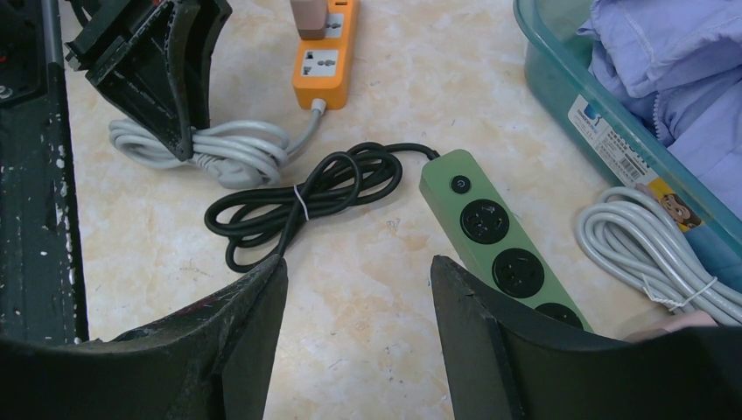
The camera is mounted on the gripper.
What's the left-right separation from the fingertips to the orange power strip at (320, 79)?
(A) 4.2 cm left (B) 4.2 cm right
A
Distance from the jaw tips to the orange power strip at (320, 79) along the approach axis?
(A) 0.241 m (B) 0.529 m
A
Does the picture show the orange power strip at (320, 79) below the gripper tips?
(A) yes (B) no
B
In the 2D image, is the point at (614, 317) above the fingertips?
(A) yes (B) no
B
